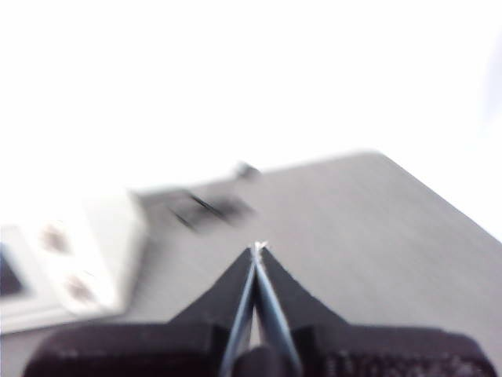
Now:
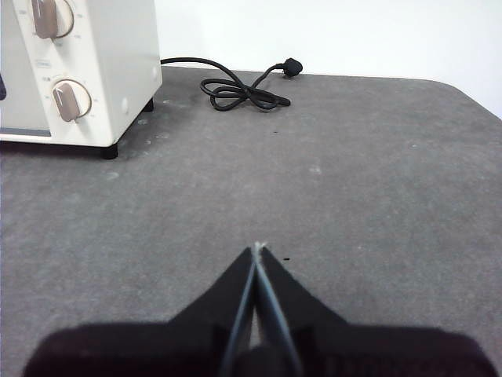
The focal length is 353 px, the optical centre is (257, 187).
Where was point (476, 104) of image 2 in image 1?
[403, 172]
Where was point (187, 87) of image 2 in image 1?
[163, 212]
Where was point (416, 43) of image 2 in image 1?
[344, 131]
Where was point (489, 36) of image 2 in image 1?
[400, 113]
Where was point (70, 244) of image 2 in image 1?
out of view
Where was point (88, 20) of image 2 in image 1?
[86, 232]
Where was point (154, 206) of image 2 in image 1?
hidden
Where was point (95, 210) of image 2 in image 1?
hidden
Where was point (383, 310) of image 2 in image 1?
out of view
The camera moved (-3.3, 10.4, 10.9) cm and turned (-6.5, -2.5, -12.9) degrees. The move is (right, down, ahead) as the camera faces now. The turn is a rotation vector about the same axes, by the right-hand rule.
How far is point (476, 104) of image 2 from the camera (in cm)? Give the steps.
Match in image 1: (403, 172)
Lens distortion: small
With the camera's turn undone = (403, 172) rotated by (6.5, 2.5, 12.9) degrees = (426, 167)
Disparity in y = 167 - 104 = 63 px
Pixels from centre = 167 - 187 = -20 px
Depth = (focal length * move down - pixels from centre * move ahead) / disparity = (353 * 10.4 - (-20) * 10.9) / 63 = (3671.2 - (-218)) / 63 = 3889.2 / 63 = 61.7 cm
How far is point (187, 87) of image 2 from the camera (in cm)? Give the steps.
Match in image 1: (163, 212)
Lens distortion: small
With the camera's turn undone = (163, 212) rotated by (6.5, 2.5, 12.9) degrees = (180, 152)
Disparity in y = 152 - 87 = 65 px
Pixels from centre = 152 - 187 = -35 px
Depth = (focal length * move down - pixels from centre * move ahead) / disparity = (353 * 10.4 - (-35) * 10.9) / 65 = (3671.2 - (-381.5)) / 65 = 4052.7 / 65 = 62.3 cm
